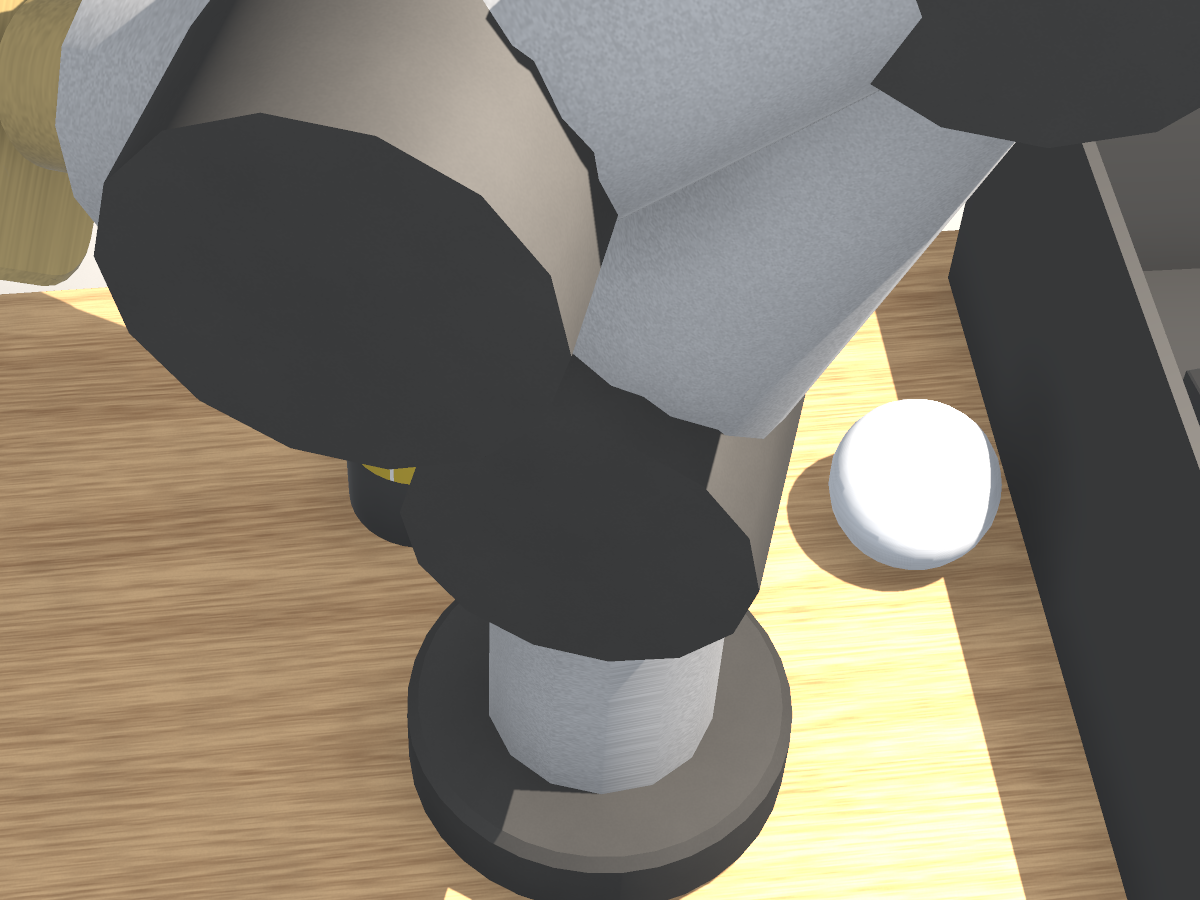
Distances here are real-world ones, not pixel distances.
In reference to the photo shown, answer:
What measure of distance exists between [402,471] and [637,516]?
23.9 cm

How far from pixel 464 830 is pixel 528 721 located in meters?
0.05

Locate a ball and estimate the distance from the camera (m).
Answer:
(915, 484), 0.828 m

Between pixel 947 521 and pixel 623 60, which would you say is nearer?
pixel 623 60

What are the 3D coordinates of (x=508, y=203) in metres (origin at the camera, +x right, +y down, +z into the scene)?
(-0.018, -0.049, 0.441)

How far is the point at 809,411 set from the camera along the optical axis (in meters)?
0.93

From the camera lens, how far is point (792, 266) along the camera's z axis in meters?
0.55

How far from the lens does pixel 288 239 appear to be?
457 mm

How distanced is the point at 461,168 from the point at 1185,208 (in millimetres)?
593

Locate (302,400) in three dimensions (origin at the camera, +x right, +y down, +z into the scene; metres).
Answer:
(-0.067, -0.011, 0.497)

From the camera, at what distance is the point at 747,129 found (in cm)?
47.9

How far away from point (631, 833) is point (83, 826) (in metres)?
0.20

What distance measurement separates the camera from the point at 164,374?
3.037 ft

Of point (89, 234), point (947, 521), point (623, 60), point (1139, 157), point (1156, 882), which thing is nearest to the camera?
point (623, 60)

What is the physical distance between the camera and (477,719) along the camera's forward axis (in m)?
0.78

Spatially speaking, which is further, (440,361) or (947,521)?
(947,521)

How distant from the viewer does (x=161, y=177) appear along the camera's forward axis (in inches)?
17.80

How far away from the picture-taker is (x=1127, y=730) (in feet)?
2.55
